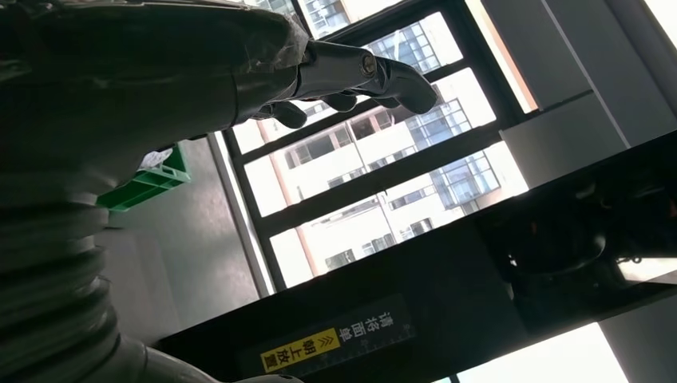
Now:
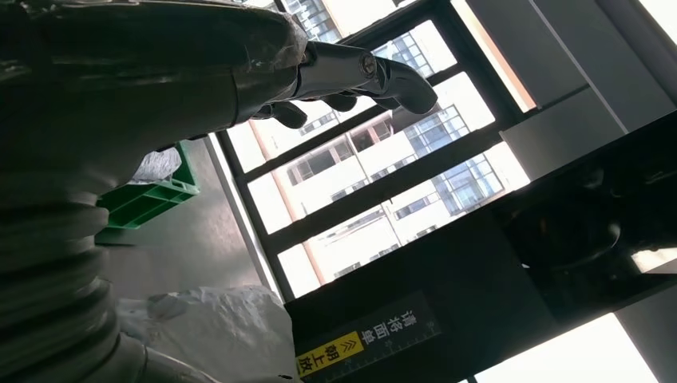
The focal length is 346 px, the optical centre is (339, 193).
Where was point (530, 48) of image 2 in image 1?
[538, 47]
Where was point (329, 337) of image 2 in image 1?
[307, 332]
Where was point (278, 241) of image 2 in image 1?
[271, 224]
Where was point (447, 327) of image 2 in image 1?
[423, 331]
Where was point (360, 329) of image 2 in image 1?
[338, 327]
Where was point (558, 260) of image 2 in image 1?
[536, 274]
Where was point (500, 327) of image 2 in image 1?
[474, 334]
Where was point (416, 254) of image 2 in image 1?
[399, 257]
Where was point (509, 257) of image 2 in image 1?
[489, 267]
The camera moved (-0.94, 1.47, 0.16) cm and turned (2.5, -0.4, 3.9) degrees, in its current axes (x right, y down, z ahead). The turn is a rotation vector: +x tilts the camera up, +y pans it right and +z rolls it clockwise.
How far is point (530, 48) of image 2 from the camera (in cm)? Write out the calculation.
In image 1: (538, 47)
Lens distortion: small
Without the rotation = (538, 47) rotated by (-2.5, 0.4, -3.9) degrees = (528, 51)
Parallax in y = 51 - 48 = 3 px, too small to triangulate
Depth ~ 169.2 cm
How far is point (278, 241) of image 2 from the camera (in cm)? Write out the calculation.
In image 1: (271, 224)
Lens distortion: small
Without the rotation = (271, 224) rotated by (-2.5, 0.4, -3.9) degrees = (276, 244)
Parallax in y = 244 - 241 = 3 px, too small to triangulate
Depth ~ 208.3 cm
